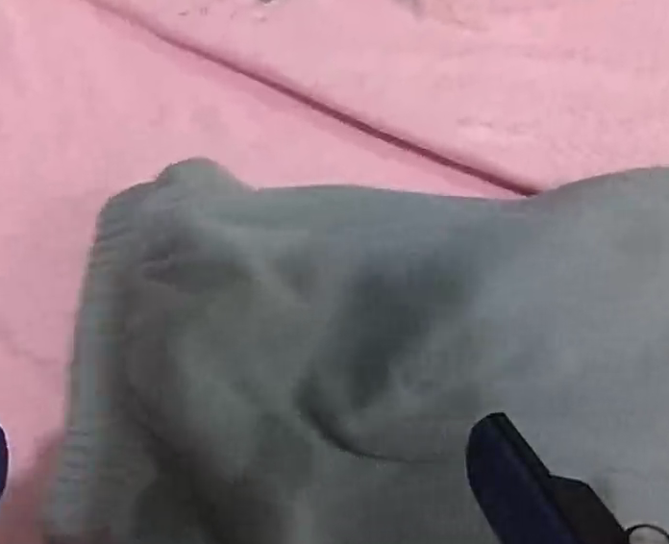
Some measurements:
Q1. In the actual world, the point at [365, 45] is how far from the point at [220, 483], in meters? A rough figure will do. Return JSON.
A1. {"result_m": 0.19}

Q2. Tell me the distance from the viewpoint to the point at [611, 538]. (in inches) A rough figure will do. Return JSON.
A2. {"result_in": 3}

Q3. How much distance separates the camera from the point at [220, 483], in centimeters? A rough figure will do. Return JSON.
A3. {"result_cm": 12}

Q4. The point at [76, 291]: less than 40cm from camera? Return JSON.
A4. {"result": true}

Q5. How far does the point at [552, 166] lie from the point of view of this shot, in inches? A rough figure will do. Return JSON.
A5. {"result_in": 9}

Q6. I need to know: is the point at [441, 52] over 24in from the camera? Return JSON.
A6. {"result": false}

